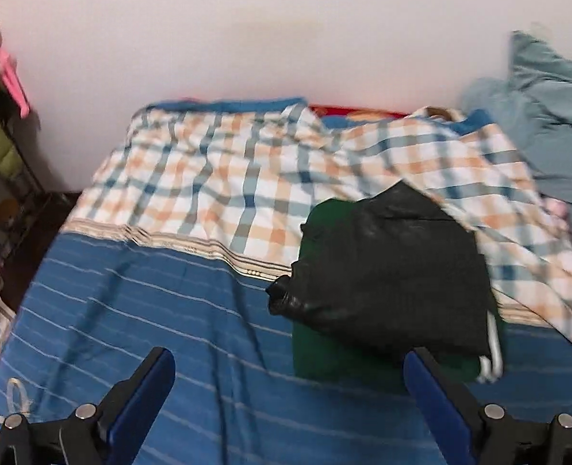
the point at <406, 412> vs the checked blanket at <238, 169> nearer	The point at <406, 412>
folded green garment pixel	<333, 361>
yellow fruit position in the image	Yellow fruit not found
